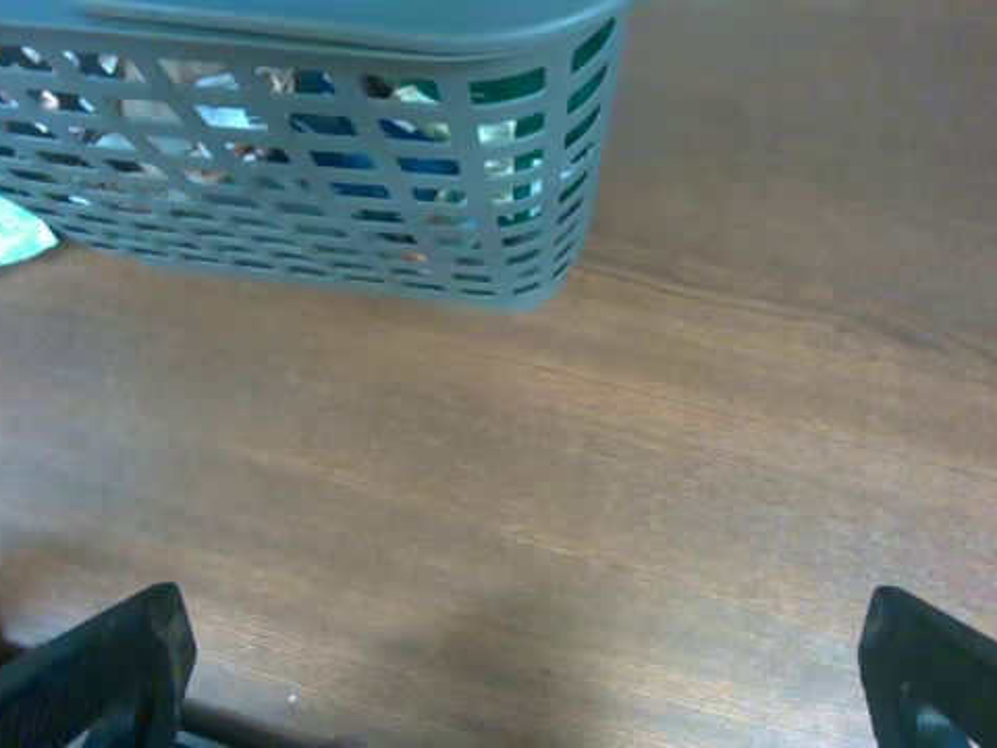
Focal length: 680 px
In the left-right direction, how far is the basket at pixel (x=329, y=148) from the fingers? Reply in plain English.
Taken left-right from the claw, the basket is located 8 cm left.
If the gripper moves 50 cm in the direction it points, is it still short of the basket, or not?
No.
